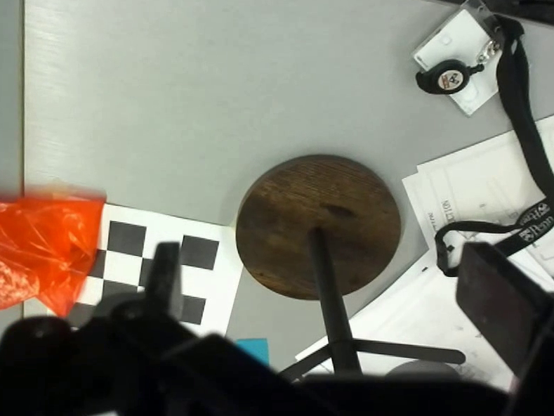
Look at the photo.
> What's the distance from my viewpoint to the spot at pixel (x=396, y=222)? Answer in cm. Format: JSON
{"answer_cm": 53.7}
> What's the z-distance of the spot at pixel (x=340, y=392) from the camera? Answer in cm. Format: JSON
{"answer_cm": 9.5}
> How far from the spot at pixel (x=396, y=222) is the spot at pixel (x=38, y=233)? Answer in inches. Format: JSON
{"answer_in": 14.7}
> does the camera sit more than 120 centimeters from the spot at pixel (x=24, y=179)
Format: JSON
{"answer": false}
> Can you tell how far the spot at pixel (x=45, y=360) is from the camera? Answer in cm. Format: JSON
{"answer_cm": 9.5}
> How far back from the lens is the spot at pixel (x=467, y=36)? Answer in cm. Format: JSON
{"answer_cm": 44.3}
